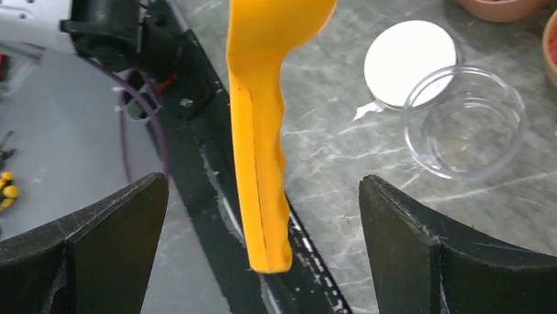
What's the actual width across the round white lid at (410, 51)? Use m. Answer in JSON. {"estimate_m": 0.083}
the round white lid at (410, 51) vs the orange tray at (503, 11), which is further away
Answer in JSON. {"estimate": "round white lid"}
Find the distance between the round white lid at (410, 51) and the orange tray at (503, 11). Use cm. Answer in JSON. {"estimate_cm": 8.0}
